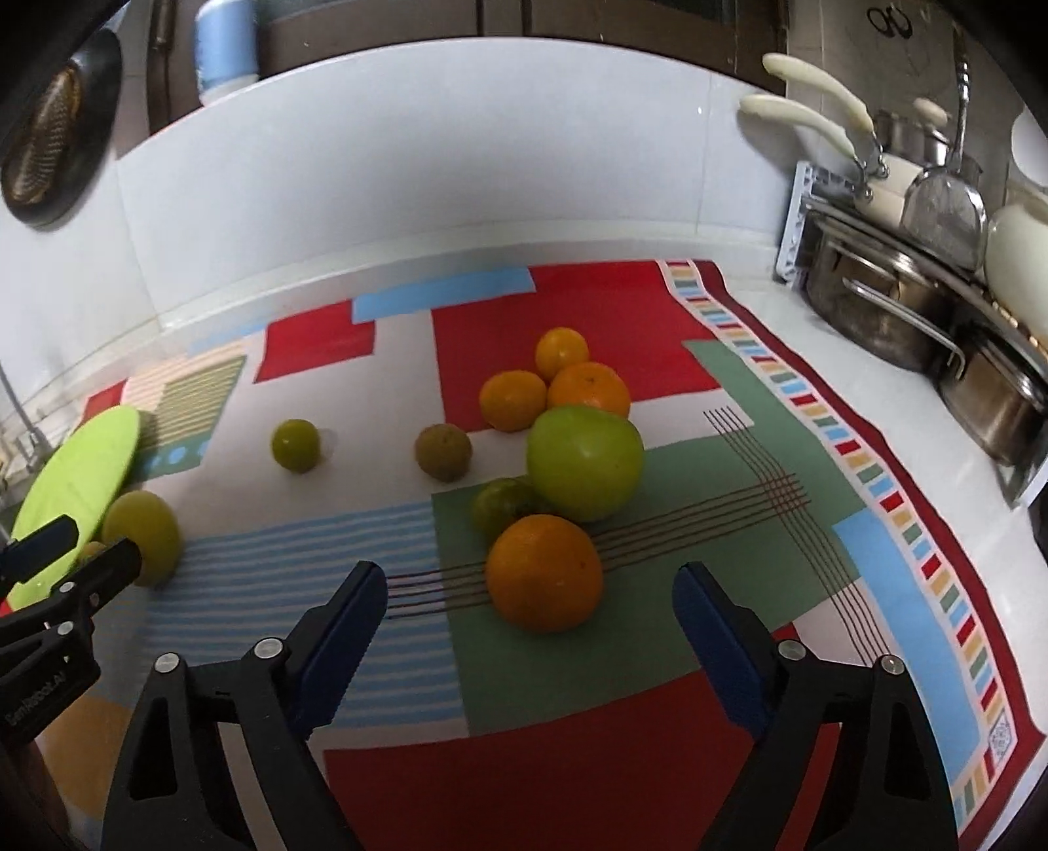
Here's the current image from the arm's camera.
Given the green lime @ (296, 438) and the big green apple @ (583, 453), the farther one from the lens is the green lime.
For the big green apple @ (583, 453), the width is 46 millimeters.
